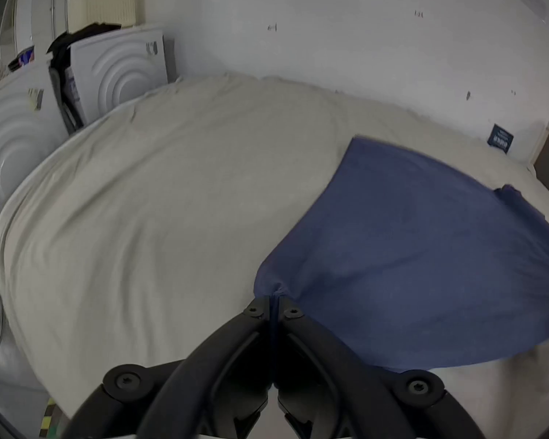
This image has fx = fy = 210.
camera to the spot at [310, 127] distance pls
Answer: around 41.6 cm
camera to the spot at [311, 183] distance pls
Answer: around 28.7 cm
camera to the spot at [426, 149] distance pls
Answer: around 40.4 cm
camera to the spot at [402, 131] distance pls
Answer: around 46.9 cm
camera to the spot at [358, 168] distance pls
Answer: around 31.0 cm
camera to the spot at [110, 232] distance pls
Answer: around 21.5 cm
What distance separates the spot at [452, 239] from the spot at [402, 131]?
Answer: around 38.0 cm
Could you work out the distance between the spot at [310, 127] and the spot at [311, 183]?
Answer: around 19.8 cm
